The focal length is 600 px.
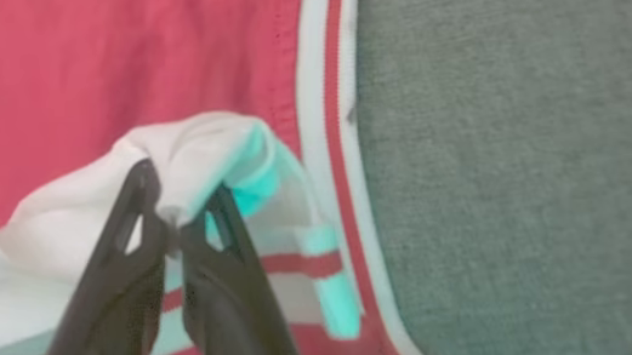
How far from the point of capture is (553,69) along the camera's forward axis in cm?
16.7

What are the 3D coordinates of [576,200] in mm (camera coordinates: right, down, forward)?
(61, 5, 163)

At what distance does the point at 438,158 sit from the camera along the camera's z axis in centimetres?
16.6

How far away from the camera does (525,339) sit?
0.160 m

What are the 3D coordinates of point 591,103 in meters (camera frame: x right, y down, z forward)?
(0.066, -0.019, 0.166)

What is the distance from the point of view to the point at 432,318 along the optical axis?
0.162 meters

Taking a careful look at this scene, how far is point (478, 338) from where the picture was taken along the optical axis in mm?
161

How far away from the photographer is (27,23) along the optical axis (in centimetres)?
17.8

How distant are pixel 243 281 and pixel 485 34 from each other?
0.117 meters

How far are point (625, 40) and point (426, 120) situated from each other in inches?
2.02

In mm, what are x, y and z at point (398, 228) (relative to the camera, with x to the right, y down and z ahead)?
(20, 13, 164)

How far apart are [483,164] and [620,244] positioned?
34mm

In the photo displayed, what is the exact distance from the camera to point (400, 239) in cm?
16.4

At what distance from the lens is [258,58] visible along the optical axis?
0.560 ft

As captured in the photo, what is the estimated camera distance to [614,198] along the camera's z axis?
6.42 inches
